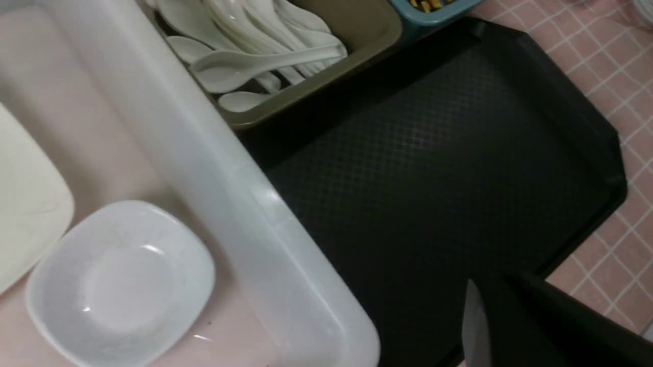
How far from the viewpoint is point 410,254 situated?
0.476 meters

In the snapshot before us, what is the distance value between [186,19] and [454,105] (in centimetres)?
31.8

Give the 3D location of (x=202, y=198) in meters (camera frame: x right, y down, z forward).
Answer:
(-0.103, 0.008, 0.376)

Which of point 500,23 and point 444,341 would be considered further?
point 500,23

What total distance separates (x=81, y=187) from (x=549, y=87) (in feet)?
1.783

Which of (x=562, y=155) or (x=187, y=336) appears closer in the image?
(x=187, y=336)

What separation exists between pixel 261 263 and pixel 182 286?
10.1 cm

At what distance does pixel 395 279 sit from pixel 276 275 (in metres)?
0.174

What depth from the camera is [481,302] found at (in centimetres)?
10.3

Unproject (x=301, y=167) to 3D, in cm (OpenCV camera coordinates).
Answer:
(-2.9, -2.2, 48.4)

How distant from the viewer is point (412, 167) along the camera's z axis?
513 millimetres

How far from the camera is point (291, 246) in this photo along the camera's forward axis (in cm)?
29.7

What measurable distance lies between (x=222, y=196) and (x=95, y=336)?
0.152m

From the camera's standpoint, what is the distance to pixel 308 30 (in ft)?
1.663

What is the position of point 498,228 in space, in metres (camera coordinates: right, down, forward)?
(0.187, 0.044, 0.510)

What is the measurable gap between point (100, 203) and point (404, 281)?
29.8 cm

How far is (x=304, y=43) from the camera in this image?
0.499 meters

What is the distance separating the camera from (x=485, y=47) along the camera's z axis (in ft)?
1.978

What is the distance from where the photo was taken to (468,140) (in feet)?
1.780

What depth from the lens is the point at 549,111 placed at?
0.586 meters

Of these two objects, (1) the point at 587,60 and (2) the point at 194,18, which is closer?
(2) the point at 194,18
